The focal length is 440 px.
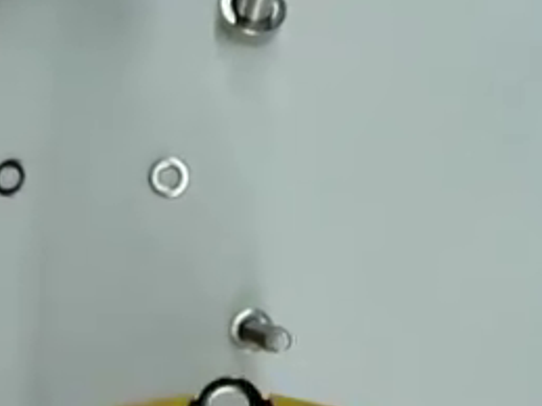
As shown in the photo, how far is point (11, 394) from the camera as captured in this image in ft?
0.56

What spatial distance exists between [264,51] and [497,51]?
0.18m

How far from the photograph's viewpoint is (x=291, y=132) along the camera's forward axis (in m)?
0.23

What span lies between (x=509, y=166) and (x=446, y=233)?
0.237 feet

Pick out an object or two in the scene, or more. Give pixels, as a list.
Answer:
- washer (231, 390)
- small bolt (258, 329)

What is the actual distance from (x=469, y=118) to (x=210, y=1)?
174mm

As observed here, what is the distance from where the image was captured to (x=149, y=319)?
0.20 meters

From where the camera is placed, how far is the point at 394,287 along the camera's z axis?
22.4 centimetres

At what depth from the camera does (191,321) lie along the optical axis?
19.9 cm

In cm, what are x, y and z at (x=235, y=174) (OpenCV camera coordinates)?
(-1.7, -1.4, 21.8)

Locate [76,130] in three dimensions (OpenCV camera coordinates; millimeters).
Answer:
(-97, -37, 206)

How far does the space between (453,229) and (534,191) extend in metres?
0.08

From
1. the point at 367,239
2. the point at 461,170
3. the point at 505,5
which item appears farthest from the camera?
the point at 505,5

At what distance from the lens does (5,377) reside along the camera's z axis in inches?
6.82

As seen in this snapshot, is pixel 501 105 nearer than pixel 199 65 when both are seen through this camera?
No

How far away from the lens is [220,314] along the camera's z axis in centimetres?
20.3

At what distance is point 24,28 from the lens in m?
0.21

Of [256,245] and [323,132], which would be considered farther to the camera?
[323,132]
